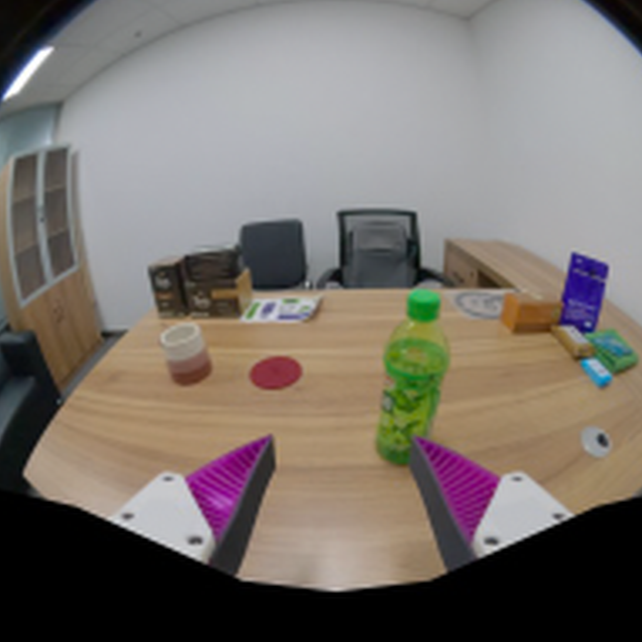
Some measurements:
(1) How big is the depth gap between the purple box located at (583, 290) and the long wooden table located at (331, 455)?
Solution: 0.159 m farther.
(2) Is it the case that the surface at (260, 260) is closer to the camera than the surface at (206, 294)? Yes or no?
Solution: no
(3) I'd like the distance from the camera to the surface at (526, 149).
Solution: Roughly 1.062 m.
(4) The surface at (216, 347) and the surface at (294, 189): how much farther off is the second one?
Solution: My estimate is 1.131 m.
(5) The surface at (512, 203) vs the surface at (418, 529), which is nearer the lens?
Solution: The surface at (418, 529) sits closer.
